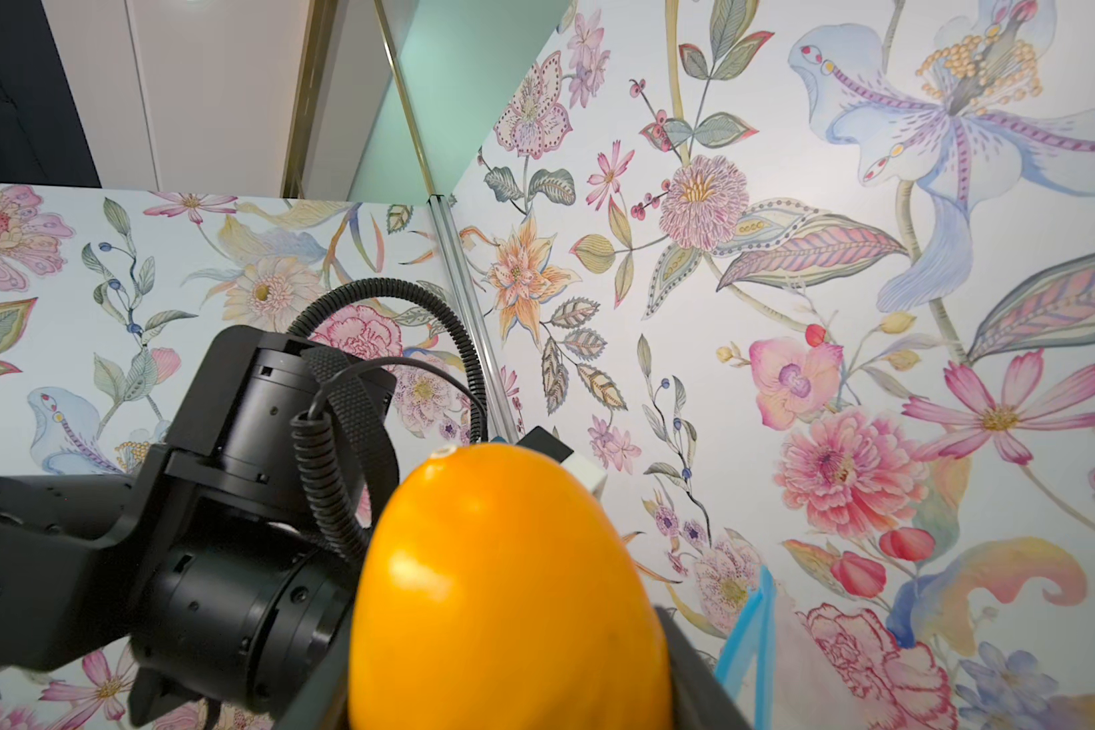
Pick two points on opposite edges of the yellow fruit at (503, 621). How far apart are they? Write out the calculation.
Physical size ≈ 4.9 cm
Endpoints: (354, 621), (657, 621)
Size in the image = 657 - 354 = 303 px
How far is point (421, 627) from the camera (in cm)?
6.4
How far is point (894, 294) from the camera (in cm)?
35.8
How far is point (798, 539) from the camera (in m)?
0.443
